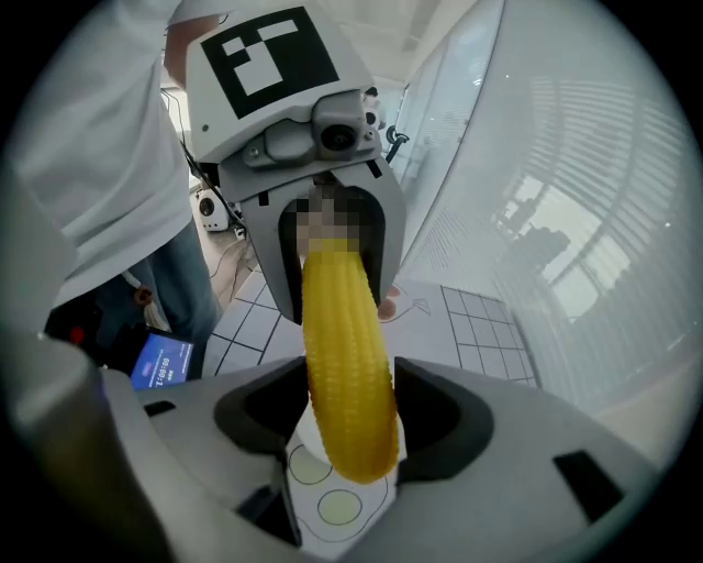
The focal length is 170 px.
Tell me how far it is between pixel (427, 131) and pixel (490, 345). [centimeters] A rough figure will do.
around 170 centimeters
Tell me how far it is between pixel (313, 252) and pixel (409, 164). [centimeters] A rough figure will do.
around 200 centimeters
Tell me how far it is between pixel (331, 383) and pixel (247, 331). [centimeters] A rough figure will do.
around 19 centimeters
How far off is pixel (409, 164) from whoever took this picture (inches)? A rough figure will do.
around 61 inches
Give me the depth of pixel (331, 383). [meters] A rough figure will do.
around 0.07 meters
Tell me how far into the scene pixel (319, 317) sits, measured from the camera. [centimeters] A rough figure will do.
around 10 centimeters
